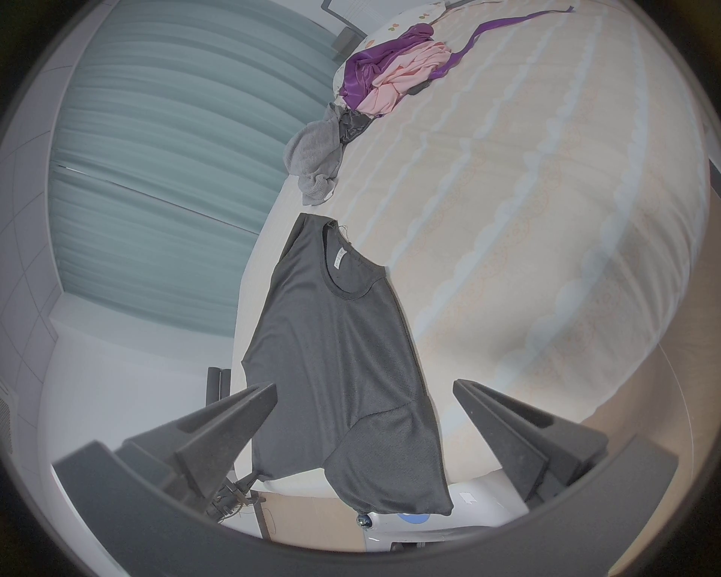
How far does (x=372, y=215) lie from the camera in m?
0.267

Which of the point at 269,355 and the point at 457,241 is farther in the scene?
the point at 269,355

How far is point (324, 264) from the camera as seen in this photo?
1.062 feet

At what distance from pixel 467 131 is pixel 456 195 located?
0.299ft

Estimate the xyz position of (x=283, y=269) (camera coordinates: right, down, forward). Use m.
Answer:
(-0.185, -0.047, 0.452)

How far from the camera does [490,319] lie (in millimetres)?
122

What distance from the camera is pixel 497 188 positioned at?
135mm

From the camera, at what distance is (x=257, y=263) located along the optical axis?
977 millimetres

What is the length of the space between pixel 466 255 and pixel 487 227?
0.028 meters

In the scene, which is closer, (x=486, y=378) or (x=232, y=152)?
(x=486, y=378)

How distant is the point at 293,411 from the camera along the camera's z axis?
28.9 centimetres

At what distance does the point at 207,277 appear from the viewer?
1668 mm

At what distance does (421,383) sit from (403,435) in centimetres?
5.0

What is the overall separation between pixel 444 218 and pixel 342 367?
0.653ft

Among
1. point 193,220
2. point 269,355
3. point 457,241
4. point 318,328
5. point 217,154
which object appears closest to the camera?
point 457,241

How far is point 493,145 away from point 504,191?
6.0cm

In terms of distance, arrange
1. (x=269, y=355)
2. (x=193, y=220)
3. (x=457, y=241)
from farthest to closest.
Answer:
1. (x=193, y=220)
2. (x=269, y=355)
3. (x=457, y=241)

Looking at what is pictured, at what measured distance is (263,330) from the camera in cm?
51.4

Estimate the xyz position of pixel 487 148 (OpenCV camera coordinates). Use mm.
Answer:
(126, -137, 145)

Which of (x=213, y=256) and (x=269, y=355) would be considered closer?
(x=269, y=355)

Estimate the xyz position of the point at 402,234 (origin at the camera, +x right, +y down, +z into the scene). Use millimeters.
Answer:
(48, -61, 214)

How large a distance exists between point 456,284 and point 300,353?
27.2 centimetres

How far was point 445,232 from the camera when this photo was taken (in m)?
0.170
